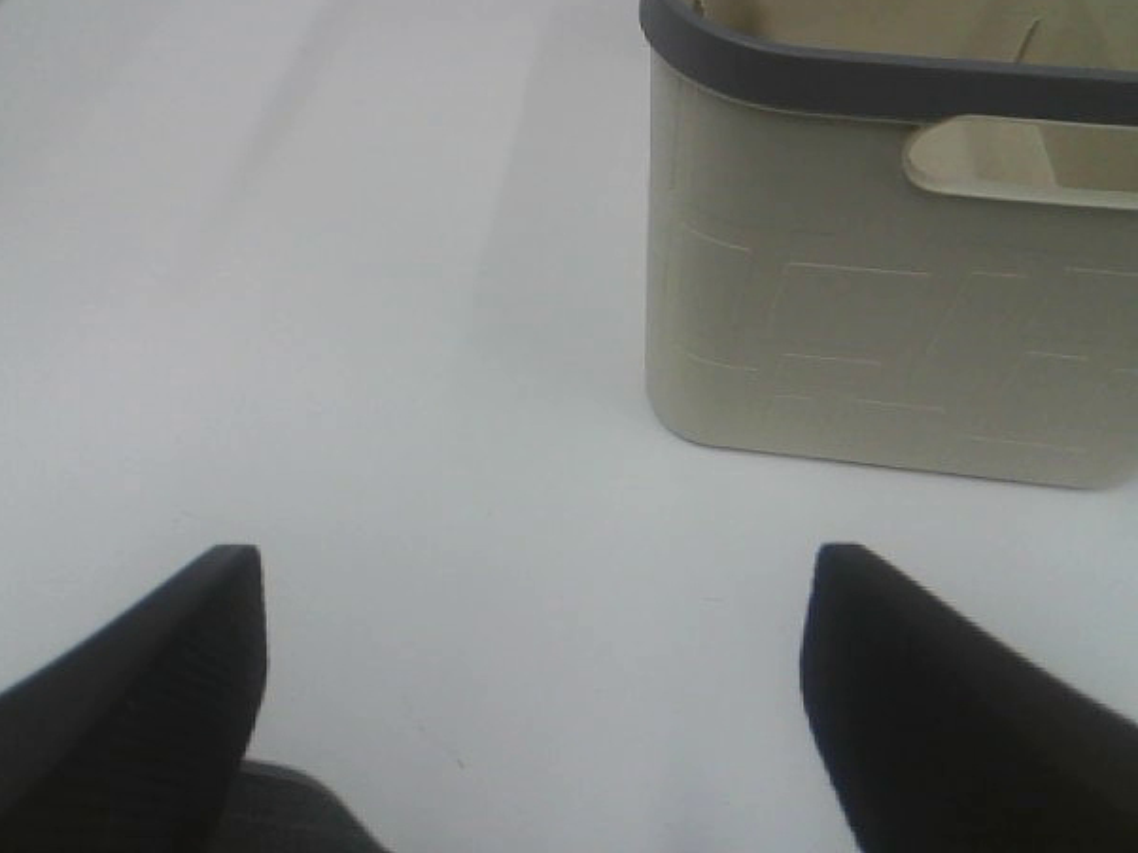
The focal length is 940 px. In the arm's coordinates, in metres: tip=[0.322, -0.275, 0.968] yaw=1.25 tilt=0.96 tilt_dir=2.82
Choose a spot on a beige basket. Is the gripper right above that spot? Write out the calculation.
Beige basket: at (857, 322)
Where the gripper would land: below the image
Offset right in the image ~ 0.122 m
Offset up in the image ~ 0.164 m
Image right, in the arm's axes = (cos(yaw), sin(yaw)) = (cos(1.25), sin(1.25)) = (0.315, 0.949)
Image up, in the arm's axes = (-sin(yaw), cos(yaw)) = (-0.949, 0.315)
Move = offset right * image right + offset up * image up = 0.122 * (0.315, 0.949) + 0.164 * (-0.949, 0.315) = (-0.117, 0.167) m
Goal = tip + move = (0.322, -0.275) + (-0.117, 0.167) = (0.205, -0.108) m
Length of the move = sqrt((-0.117)**2 + 0.167**2) = 0.204 m
Lined up (within 0.02 m)? 0.204 >= 0.02, so no
